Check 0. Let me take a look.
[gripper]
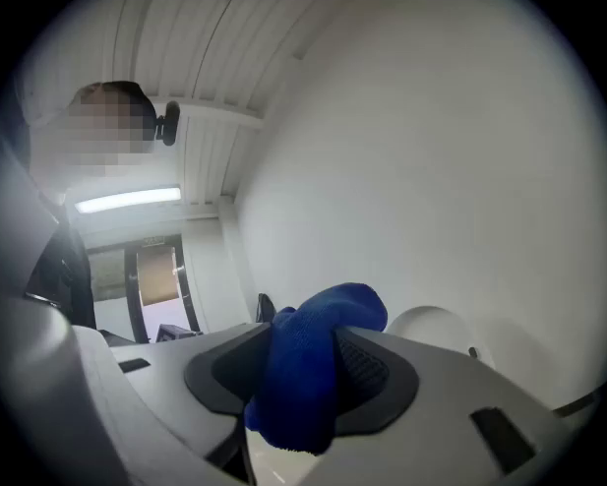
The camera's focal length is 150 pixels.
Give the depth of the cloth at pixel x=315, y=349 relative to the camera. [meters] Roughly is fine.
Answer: approximately 0.09 m
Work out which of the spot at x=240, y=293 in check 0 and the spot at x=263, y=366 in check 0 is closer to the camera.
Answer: the spot at x=263, y=366 in check 0
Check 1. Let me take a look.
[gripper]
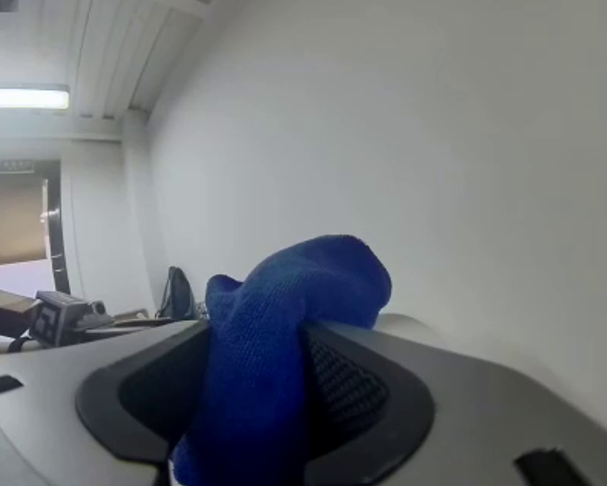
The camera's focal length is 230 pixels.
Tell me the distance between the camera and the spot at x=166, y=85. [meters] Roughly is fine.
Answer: approximately 1.34 m
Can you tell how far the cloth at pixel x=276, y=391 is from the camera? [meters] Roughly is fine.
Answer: approximately 0.10 m
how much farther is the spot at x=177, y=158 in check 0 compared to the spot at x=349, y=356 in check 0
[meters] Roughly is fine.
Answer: approximately 1.08 m
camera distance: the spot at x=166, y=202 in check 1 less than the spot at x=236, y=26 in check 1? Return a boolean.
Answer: false
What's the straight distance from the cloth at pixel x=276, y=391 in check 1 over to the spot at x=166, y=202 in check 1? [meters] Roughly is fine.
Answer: approximately 1.70 m
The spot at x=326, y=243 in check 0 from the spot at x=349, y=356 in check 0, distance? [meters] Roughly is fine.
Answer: approximately 0.70 m
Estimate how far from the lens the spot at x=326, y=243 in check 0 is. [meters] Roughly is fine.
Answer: approximately 0.77 m
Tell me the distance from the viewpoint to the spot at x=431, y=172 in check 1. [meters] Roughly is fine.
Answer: approximately 0.51 m
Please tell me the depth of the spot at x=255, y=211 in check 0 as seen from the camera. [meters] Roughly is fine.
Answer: approximately 1.42 m
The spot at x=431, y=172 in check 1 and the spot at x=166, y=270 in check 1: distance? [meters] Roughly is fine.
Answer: approximately 1.74 m
